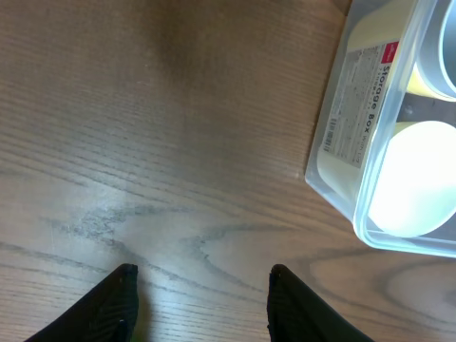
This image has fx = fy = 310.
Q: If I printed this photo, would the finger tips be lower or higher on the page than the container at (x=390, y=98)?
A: lower
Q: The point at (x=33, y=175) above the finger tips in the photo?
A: yes
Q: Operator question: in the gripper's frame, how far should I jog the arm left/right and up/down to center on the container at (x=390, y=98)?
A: 11.1 centimetres to the right, then 3.4 centimetres up
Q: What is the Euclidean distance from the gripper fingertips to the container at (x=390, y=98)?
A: 15.8 centimetres
